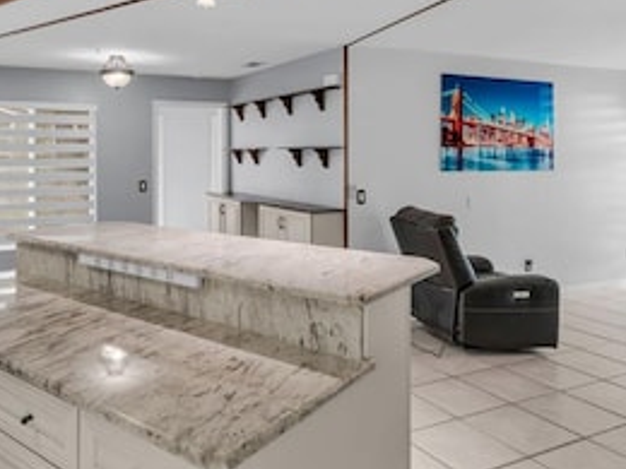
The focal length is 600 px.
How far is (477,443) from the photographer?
11.8 ft

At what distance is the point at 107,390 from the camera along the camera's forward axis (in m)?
1.60

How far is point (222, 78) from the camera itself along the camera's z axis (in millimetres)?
6845

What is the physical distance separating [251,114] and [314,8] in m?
2.76

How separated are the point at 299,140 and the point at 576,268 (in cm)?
356

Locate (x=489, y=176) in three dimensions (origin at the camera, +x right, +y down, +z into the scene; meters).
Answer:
(1.77, -0.66, 6.56)

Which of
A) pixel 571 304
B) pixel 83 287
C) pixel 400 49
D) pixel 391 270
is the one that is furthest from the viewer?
pixel 571 304

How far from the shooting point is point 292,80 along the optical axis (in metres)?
6.05

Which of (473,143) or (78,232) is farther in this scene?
(473,143)

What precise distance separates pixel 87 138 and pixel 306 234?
246 cm

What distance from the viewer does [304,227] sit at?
18.1 feet

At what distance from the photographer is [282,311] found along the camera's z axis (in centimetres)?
206

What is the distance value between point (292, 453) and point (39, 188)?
487 cm

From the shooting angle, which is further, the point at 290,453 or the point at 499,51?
the point at 499,51

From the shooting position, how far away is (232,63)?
19.3 ft

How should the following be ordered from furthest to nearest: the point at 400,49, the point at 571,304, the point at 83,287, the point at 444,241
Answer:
the point at 571,304
the point at 400,49
the point at 444,241
the point at 83,287

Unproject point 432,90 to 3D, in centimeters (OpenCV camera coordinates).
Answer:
(114, -148, 607)

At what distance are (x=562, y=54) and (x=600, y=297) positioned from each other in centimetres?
264

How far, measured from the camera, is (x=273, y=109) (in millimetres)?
6416

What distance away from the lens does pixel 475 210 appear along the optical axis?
650 centimetres

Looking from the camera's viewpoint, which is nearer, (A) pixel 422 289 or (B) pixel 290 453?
(B) pixel 290 453

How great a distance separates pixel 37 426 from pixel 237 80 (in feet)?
18.9

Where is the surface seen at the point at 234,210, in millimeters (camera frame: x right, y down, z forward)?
(-868, -286, 6307)
